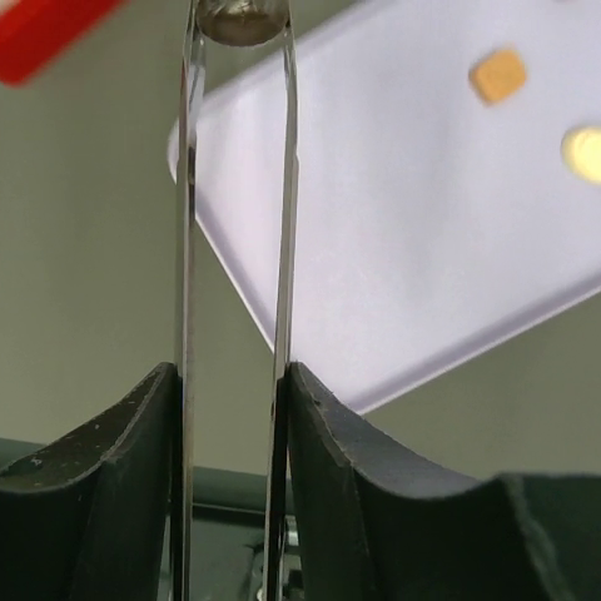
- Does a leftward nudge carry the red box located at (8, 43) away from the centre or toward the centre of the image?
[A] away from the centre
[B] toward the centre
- A
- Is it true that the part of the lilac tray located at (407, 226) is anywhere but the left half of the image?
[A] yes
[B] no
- A
